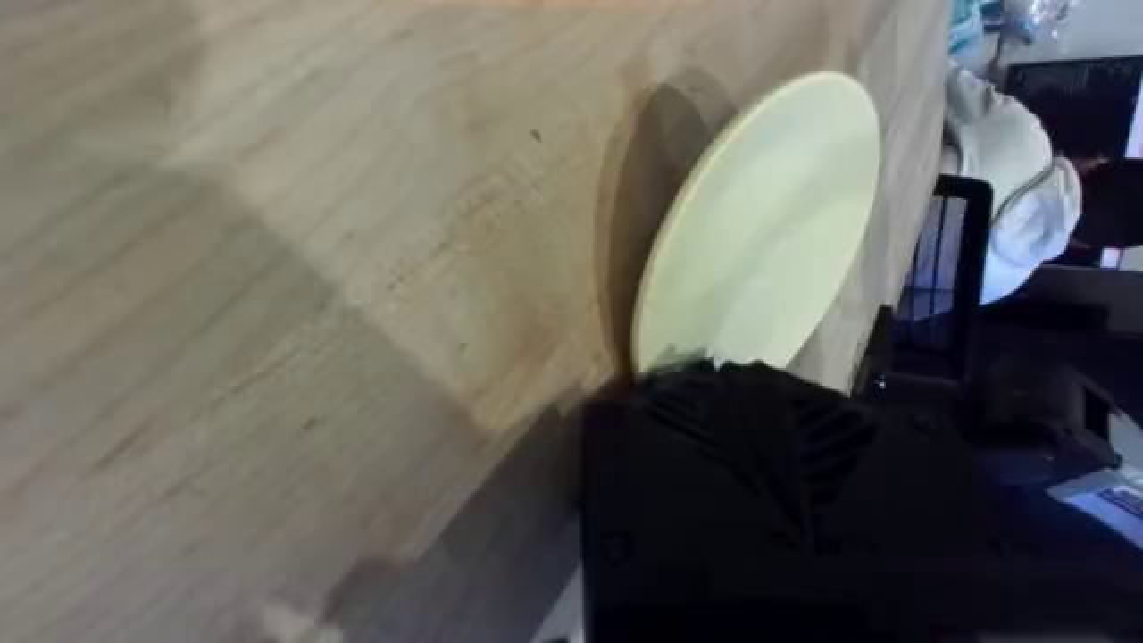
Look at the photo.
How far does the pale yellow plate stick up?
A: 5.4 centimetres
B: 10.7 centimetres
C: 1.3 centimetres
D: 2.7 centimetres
A
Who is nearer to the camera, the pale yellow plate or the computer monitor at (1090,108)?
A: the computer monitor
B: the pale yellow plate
B
